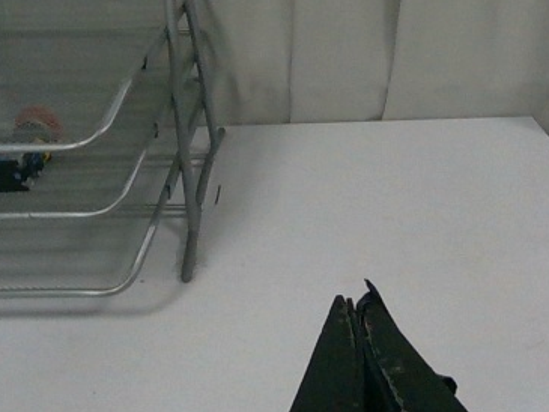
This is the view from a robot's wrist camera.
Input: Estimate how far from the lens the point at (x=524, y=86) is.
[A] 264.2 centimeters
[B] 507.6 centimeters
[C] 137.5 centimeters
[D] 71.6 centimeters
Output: [D]
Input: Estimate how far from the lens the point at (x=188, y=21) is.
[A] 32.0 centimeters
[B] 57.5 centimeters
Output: [B]
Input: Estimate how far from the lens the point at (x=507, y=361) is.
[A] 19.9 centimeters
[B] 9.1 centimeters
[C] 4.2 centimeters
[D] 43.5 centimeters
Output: [D]
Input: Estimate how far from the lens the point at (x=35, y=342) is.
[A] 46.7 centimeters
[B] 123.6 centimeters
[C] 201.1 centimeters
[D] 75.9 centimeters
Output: [A]
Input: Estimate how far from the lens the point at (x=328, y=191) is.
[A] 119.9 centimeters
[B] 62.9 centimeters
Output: [B]
